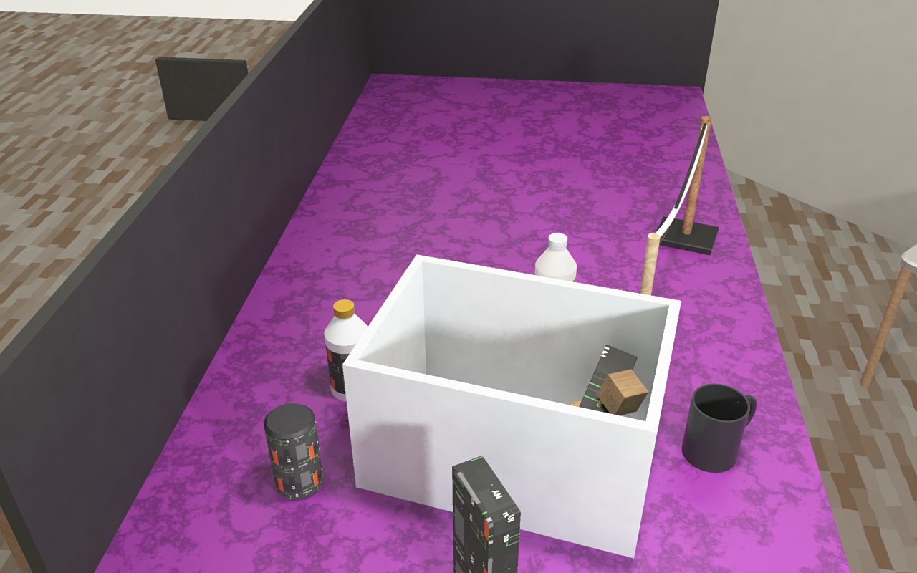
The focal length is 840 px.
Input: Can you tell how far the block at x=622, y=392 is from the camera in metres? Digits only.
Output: 1.05
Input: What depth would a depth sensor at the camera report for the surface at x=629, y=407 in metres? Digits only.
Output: 1.07
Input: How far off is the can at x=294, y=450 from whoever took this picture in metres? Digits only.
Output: 1.08
